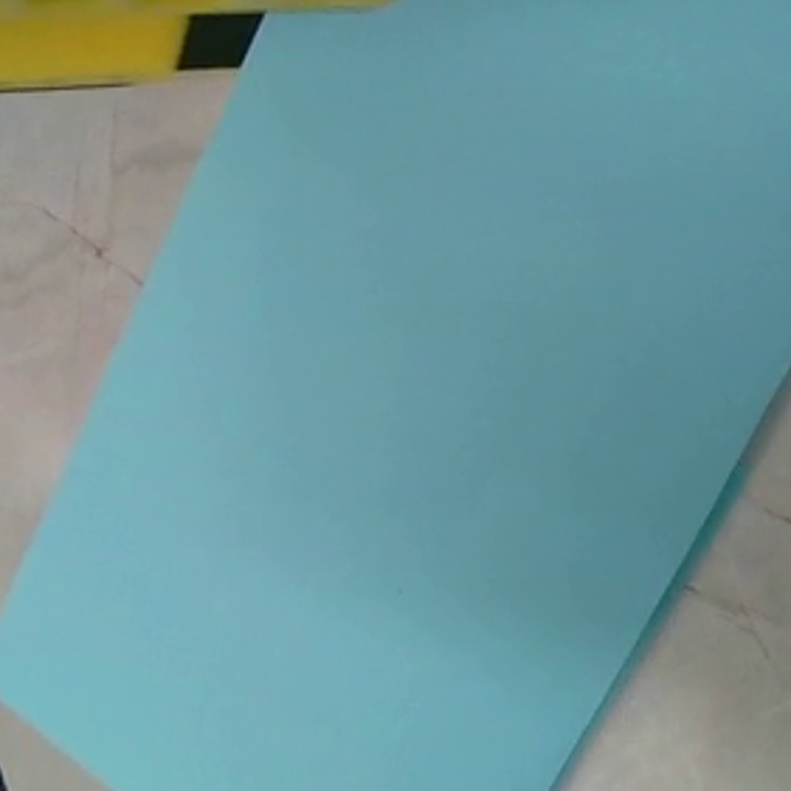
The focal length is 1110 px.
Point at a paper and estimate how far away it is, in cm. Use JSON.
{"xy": [519, 235], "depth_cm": 17.5}
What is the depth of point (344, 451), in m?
0.191
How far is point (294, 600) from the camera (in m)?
0.192
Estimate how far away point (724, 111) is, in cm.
16.5
